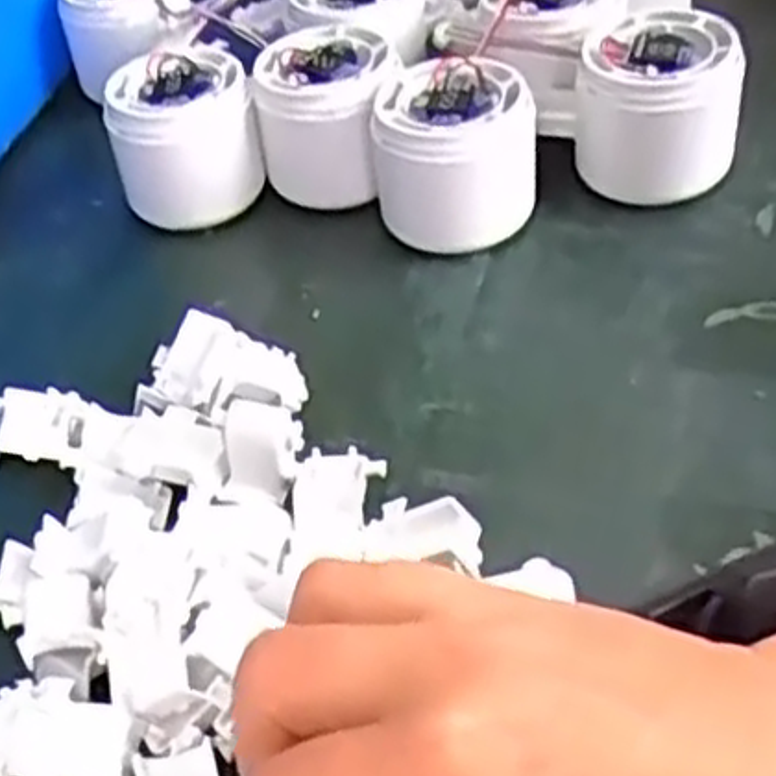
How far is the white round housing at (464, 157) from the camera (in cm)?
45.1
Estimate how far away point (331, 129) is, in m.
0.45
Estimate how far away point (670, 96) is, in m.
0.43
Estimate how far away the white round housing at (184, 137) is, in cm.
48.6
